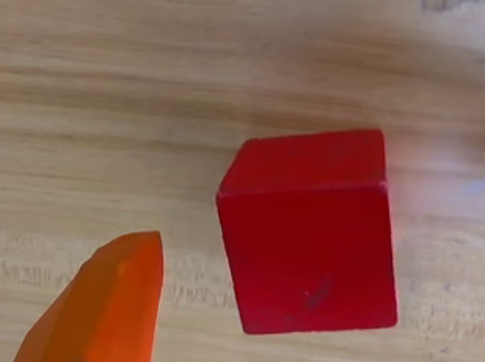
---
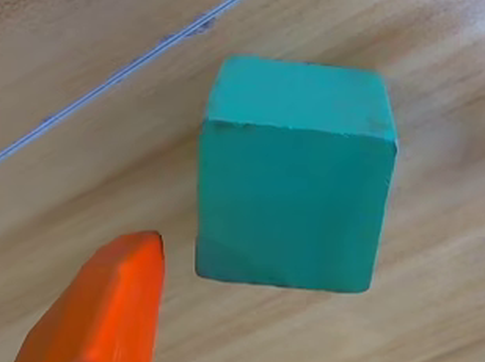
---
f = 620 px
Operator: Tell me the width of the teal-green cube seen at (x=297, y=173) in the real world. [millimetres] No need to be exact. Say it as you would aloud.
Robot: Forty millimetres
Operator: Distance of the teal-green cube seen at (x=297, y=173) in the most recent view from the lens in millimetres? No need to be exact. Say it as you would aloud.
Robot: One hundred twenty-seven millimetres
